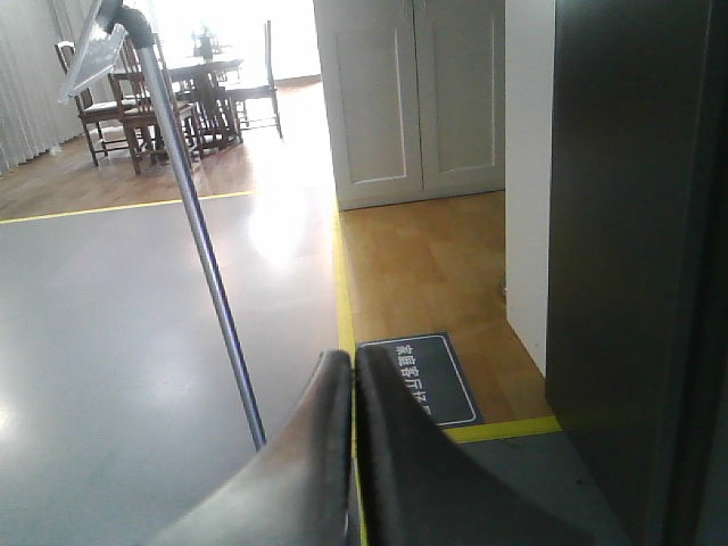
> Which is the closer of the two, the dark mat @ (x=428, y=380) or the surface at (x=290, y=200)?
dark mat @ (x=428, y=380)
> Give me the range from the camera to the surface at (x=331, y=331). Answer in m.
1.95
> The surface at (x=696, y=91) — depth, in m?
0.71
> What distance separates the dark mat @ (x=428, y=380) from the surface at (x=331, y=331), in m?
0.45
> Depth check: which is nearer the camera, the surface at (x=365, y=339) or the surface at (x=562, y=112)?
surface at (x=562, y=112)
> Give the depth of the surface at (x=106, y=470) relative to the camera. Answer in m.
1.47
> Tell me the distance between the camera and the surface at (x=406, y=44). Answer in m.
2.74
